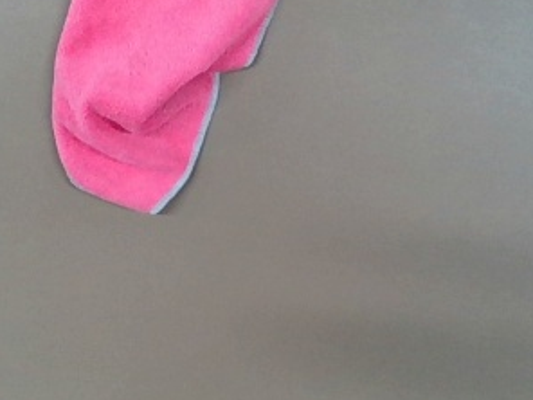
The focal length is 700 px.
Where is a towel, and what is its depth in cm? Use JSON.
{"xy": [171, 11], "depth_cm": 53.8}
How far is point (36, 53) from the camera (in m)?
0.55
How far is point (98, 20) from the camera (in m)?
0.54
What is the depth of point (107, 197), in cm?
57.1
